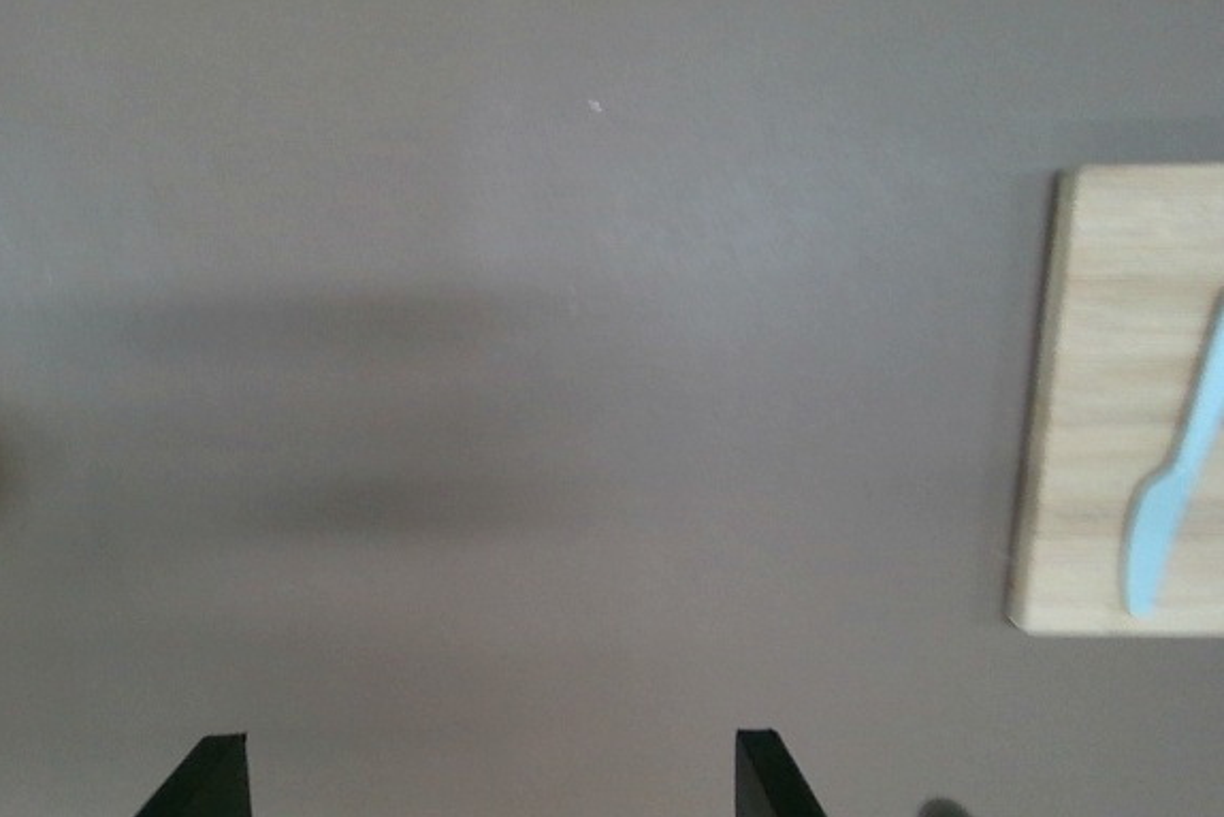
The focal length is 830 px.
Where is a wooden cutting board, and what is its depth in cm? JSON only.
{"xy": [1135, 265], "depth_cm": 39.8}
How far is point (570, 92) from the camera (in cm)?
39.9
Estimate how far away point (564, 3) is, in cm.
39.0
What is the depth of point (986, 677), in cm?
45.7
